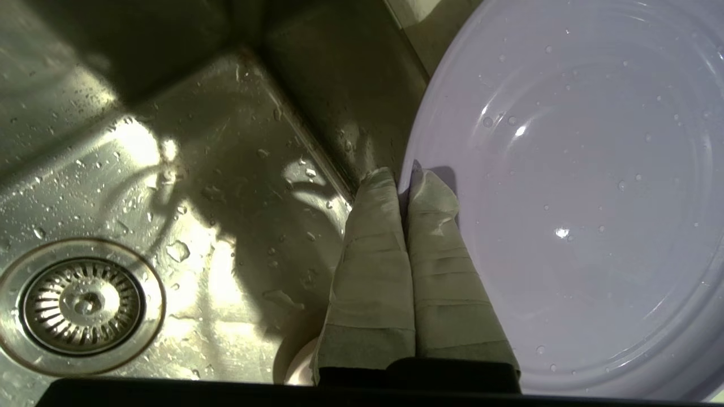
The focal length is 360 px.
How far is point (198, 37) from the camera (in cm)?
28.5
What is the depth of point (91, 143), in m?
0.290
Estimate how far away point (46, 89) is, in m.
0.264
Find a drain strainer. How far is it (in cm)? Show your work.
Position in the image: (81, 301)
Edges: (82, 259), (82, 354)
Apparent size = 354 - 259 = 95 px
Real size: about 8.2 cm
Depth = focal length * real size / apparent size = 360 * 8.2 / 95 = 31.1 cm
